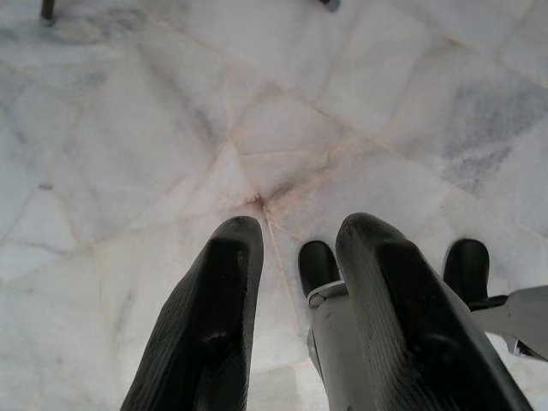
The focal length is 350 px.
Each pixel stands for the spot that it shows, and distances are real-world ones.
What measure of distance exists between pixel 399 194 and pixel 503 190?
19.7cm

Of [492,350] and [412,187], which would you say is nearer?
[492,350]

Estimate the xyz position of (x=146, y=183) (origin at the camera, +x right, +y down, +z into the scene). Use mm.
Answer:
(-270, -46, 718)

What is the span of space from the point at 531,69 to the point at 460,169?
24.2 centimetres

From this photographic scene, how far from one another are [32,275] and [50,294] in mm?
60

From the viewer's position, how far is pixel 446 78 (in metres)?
0.685

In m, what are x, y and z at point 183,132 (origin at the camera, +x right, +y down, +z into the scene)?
(-0.194, -0.153, 0.719)

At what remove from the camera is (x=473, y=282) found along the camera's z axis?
1.998ft

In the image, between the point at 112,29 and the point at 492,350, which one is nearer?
the point at 492,350

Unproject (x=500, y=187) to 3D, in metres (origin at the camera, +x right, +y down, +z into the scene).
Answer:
(0.426, -0.036, 0.660)

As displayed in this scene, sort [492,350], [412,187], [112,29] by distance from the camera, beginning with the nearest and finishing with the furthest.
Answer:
[492,350] → [412,187] → [112,29]

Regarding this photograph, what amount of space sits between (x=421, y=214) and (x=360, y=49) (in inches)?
13.90

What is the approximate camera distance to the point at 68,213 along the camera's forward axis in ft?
2.395

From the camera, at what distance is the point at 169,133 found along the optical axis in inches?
28.43

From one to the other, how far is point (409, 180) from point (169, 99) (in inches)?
20.28

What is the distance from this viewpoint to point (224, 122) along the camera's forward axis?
2.337 feet

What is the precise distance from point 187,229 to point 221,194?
3.86 inches

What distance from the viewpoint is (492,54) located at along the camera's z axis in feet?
2.242

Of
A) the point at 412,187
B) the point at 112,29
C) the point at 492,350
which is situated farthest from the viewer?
the point at 112,29

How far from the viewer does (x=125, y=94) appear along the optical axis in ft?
2.430

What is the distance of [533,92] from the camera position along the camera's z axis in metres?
0.671

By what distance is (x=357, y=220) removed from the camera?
9.7 centimetres
